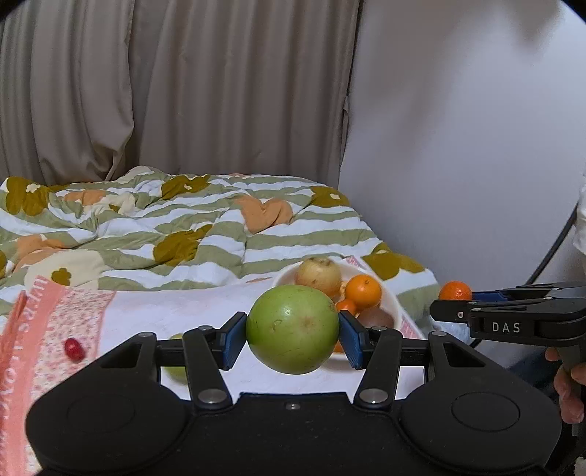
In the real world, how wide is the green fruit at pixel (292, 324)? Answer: 4.5 cm
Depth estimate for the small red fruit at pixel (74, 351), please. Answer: 25.6 cm
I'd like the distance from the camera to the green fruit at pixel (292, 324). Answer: 12.1 cm
